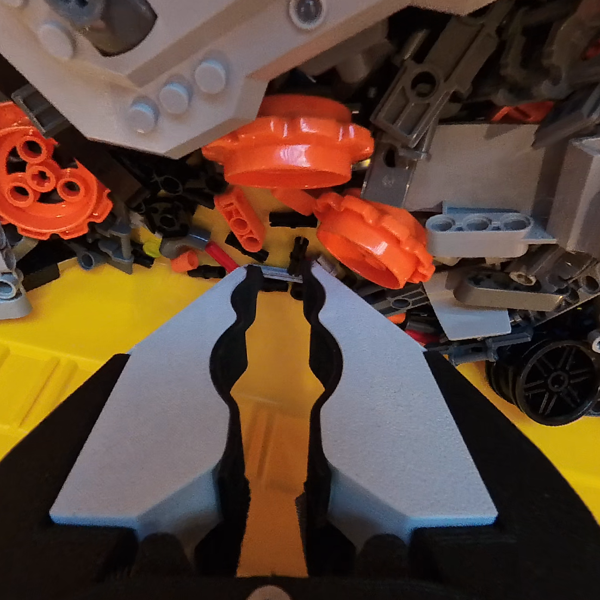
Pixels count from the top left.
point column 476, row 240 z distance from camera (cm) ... 10.5
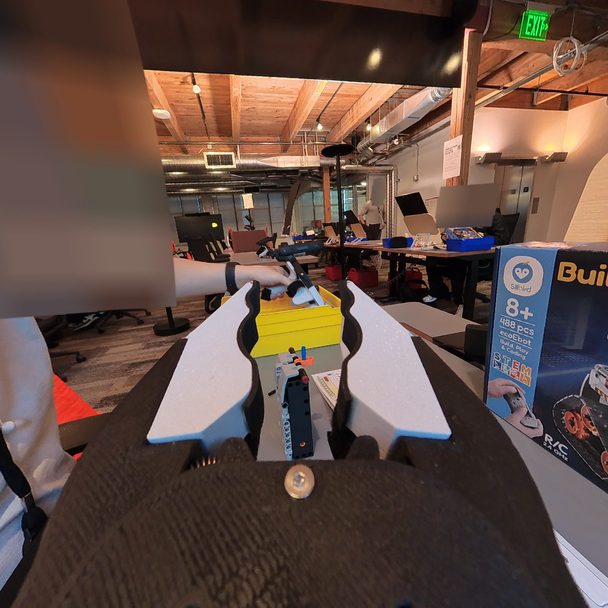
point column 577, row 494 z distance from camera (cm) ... 24.1
